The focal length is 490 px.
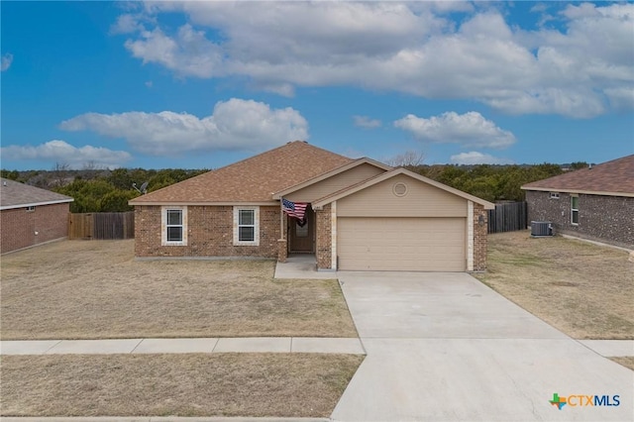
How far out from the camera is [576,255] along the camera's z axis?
66.7ft

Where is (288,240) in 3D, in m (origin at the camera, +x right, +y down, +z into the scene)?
(-1.21, 1.25, 20.94)

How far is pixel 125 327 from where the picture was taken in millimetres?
10164

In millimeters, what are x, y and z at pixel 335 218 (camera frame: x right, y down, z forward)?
(634, 257, 16922)

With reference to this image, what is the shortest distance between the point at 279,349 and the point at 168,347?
6.63 ft

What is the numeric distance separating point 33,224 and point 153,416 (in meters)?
23.3

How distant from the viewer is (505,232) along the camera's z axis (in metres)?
29.5

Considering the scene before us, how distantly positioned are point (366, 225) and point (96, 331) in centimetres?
962

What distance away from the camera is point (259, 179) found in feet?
71.4

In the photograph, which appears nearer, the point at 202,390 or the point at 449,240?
the point at 202,390

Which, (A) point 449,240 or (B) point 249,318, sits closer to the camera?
(B) point 249,318

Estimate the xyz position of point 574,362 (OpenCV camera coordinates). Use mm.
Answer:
(4243, 2493, 8078)

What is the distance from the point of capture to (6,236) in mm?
23031

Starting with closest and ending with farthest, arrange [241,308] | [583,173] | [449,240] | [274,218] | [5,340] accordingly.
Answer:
[5,340]
[241,308]
[449,240]
[274,218]
[583,173]

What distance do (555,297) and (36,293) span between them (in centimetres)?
1422

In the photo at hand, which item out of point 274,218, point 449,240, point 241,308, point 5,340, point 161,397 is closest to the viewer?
point 161,397

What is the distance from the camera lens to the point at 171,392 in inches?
270

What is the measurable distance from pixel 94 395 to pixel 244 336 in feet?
10.4

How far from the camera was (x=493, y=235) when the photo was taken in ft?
92.5

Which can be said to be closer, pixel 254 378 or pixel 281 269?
pixel 254 378

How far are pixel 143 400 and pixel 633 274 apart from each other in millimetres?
15800

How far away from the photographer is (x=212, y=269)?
17516 millimetres

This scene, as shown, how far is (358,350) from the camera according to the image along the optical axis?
8625 mm
